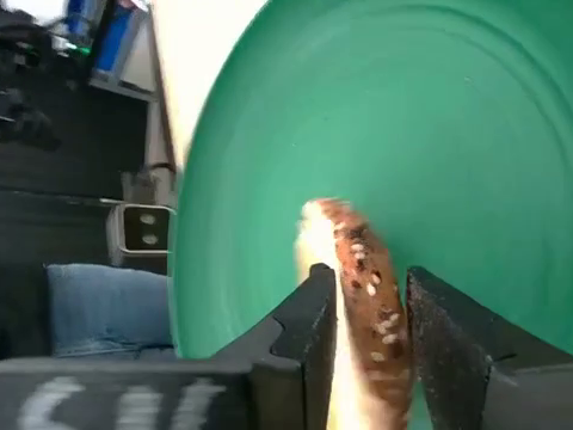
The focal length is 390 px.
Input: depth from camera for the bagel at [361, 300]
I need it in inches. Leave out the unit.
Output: 3.8
